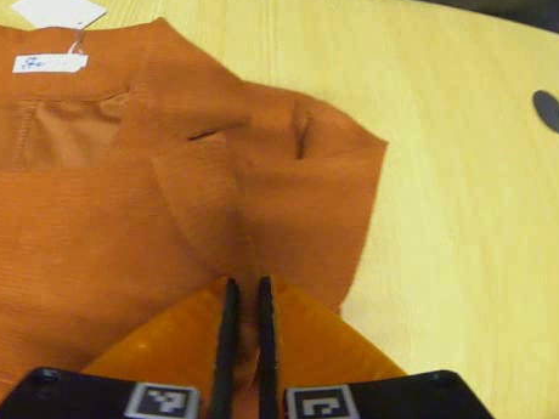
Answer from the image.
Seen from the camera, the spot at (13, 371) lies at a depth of 5.8 inches.
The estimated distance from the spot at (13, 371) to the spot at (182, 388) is 5.5 inches.
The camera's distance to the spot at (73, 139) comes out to 8.1 inches.
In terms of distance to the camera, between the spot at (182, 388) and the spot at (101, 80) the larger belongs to the spot at (101, 80).
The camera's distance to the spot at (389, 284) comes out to 9.2 inches.
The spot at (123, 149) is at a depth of 8.1 inches.
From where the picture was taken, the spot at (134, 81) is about 8.7 inches away.
